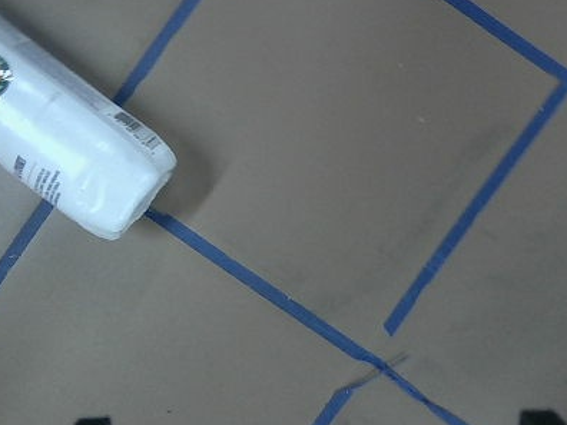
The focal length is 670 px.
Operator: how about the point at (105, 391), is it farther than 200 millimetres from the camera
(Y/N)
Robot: Y
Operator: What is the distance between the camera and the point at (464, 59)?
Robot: 458 millimetres
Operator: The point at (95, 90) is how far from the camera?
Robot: 410 millimetres
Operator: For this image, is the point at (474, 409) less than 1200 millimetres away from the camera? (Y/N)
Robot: Y
